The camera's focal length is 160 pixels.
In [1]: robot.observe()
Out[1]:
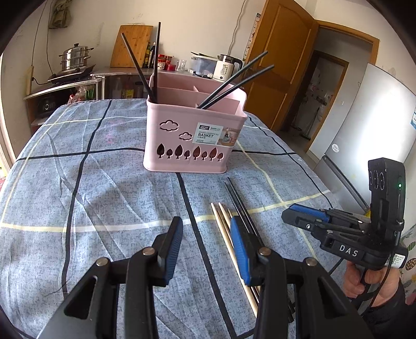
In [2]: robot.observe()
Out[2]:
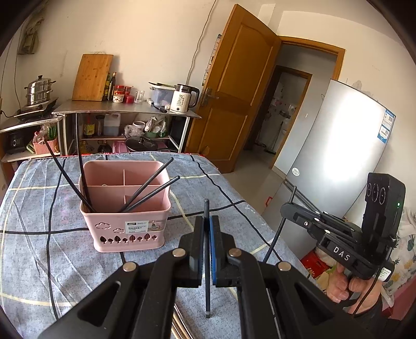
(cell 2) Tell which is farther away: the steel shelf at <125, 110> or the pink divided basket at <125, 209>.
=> The steel shelf.
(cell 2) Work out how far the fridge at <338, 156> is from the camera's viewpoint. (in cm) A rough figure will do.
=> About 68 cm.
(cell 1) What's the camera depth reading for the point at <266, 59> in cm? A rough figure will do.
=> About 110 cm.
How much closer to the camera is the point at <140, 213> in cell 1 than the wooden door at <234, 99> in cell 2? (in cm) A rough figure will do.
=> 129 cm.
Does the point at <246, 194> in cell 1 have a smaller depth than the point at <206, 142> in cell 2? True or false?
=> True.
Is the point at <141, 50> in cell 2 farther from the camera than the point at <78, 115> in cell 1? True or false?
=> True.
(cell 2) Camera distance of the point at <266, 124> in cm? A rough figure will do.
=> About 336 cm.
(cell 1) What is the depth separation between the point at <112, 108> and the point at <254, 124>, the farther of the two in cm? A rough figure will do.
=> About 16 cm.
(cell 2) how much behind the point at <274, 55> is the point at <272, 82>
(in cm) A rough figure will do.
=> About 130 cm.
